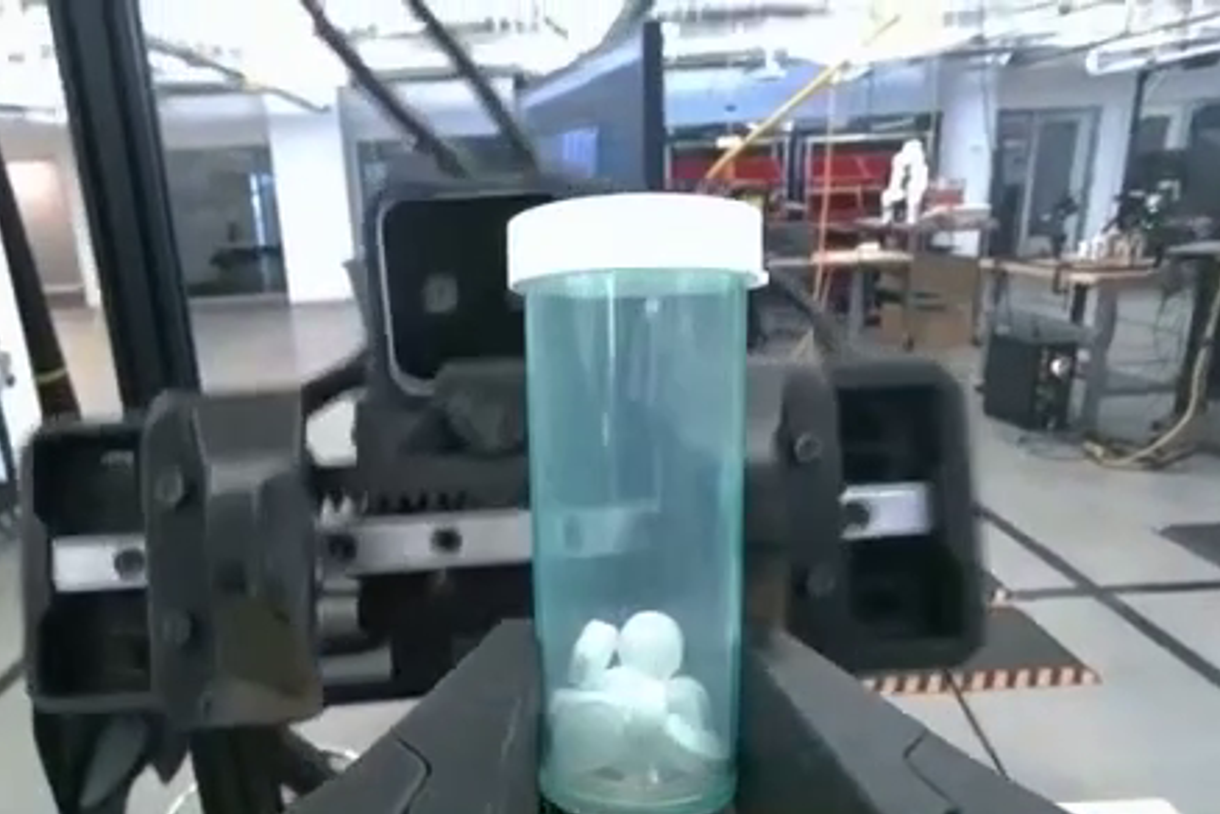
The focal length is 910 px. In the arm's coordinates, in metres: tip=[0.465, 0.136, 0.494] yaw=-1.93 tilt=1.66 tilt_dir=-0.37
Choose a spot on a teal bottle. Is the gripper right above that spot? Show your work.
Teal bottle: at (636, 503)
Where the gripper would land: (620, 661)
Error right in the picture ≈ 0.001 m
Error up in the picture ≈ -0.009 m, after correcting for the viewing angle (in raw pixels, the point is above the landing spot)
Picture right, in the arm's axes = (cos(yaw), sin(yaw)) = (cos(-1.93), sin(-1.93)) = (-0.352, -0.936)
Picture up, in the arm's axes = (-sin(yaw), cos(yaw)) = (0.936, -0.352)
Move = error right × picture right + error up × picture up = 0.001 × (-0.352, -0.936) + (-0.009) × (0.936, -0.352) = (-0.009, 0.002) m
Goal = tip + move = (0.465, 0.136) + (-0.009, 0.002) = (0.456, 0.138) m
Length of the move = √((-0.009)² + 0.002²) = 0.009 m
Lined up (within 0.02 m)? 0.009 < 0.02, so yes
